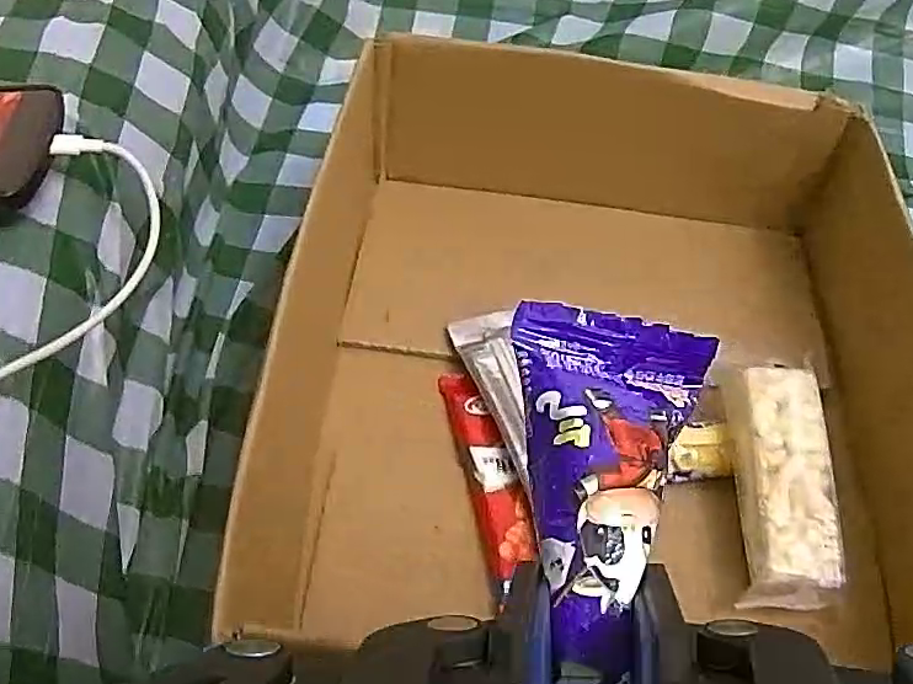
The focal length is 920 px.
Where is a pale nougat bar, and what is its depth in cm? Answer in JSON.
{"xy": [788, 489], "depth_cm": 39.9}
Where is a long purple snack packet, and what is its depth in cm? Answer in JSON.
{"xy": [609, 452], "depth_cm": 14.9}
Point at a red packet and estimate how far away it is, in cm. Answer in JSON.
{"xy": [486, 476], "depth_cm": 40.6}
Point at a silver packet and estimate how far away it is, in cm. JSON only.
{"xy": [486, 353], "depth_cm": 44.5}
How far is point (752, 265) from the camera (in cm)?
54.0
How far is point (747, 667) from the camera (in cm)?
9.7
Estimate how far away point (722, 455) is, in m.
0.429
